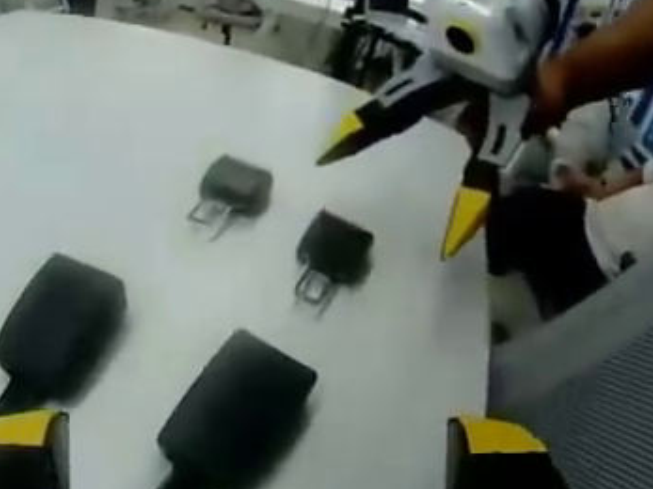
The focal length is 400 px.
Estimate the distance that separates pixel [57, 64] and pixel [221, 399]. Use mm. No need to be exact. ~549 mm
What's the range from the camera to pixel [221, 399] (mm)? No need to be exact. ~165 mm
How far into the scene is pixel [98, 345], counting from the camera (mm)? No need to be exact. ~186 mm
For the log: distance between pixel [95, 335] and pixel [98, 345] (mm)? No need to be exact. ~14 mm
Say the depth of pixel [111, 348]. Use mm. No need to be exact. ~188 mm
